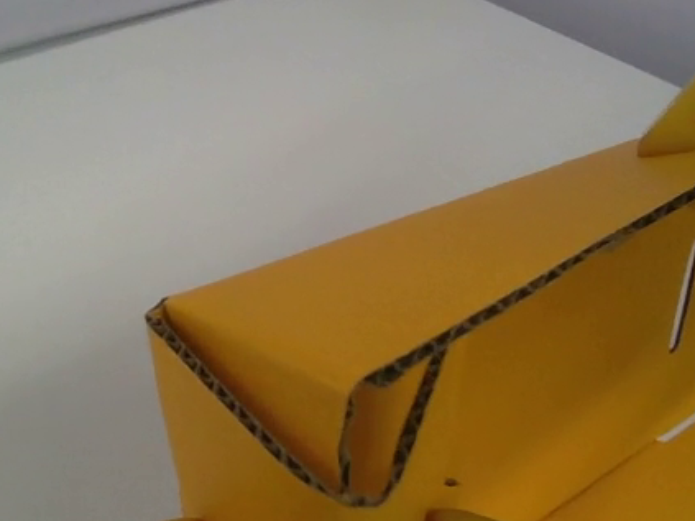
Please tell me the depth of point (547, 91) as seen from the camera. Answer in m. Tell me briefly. Point (547, 91) is at a depth of 0.587 m.
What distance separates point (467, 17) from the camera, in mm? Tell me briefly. The depth of point (467, 17) is 681 mm.
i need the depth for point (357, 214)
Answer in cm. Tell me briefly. Point (357, 214) has a depth from the camera of 40.6 cm.
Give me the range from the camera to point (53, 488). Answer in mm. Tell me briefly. The depth of point (53, 488) is 241 mm.
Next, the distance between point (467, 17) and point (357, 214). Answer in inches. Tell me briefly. Measured in 3D, the distance from point (467, 17) to point (357, 214) is 14.5 in.
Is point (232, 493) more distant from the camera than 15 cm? No
